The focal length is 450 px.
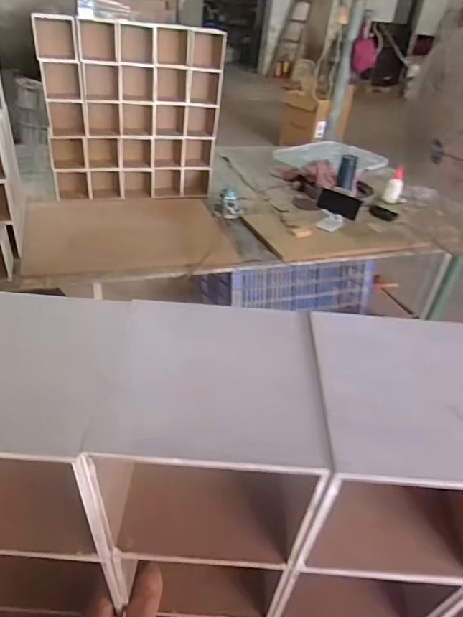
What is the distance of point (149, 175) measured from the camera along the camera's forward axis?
5.513 ft

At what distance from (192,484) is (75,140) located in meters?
1.50

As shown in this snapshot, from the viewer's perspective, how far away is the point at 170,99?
1555mm

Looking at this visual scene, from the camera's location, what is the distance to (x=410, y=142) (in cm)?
133.2

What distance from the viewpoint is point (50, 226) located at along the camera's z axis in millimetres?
1411

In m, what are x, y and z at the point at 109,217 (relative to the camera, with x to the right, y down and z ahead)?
(-0.408, -0.306, 1.482)

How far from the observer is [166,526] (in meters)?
0.28

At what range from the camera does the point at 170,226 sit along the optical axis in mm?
1406

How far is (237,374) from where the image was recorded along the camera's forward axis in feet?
0.79

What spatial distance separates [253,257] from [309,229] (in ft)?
0.94

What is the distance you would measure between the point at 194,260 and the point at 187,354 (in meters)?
1.04

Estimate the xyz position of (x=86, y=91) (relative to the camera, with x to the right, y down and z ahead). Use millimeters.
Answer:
(-472, -707, 1436)

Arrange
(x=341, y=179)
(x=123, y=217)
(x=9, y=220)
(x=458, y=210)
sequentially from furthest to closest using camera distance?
(x=341, y=179) → (x=123, y=217) → (x=458, y=210) → (x=9, y=220)

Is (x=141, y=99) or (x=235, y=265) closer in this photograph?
(x=235, y=265)

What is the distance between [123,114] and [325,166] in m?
0.88

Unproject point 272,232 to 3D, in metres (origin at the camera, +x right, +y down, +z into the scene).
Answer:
(0.140, -0.259, 1.519)

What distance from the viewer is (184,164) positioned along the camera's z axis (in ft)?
5.60

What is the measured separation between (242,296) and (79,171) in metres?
0.76

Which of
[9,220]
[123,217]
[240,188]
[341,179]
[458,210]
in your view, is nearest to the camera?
[9,220]

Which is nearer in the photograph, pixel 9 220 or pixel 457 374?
pixel 457 374

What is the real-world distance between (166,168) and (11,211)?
67.3cm

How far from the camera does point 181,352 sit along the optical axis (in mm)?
250

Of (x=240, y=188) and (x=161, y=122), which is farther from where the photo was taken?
(x=240, y=188)
